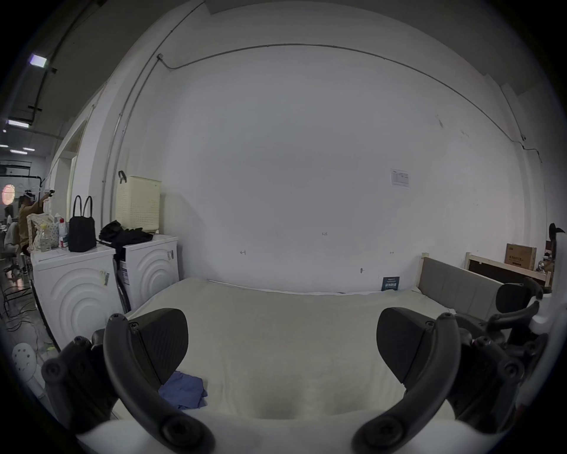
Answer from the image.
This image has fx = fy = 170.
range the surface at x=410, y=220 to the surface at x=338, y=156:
0.84 m
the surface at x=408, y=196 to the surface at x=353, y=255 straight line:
0.73 m
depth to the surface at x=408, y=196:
1.20 m
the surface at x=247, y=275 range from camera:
1.35 m
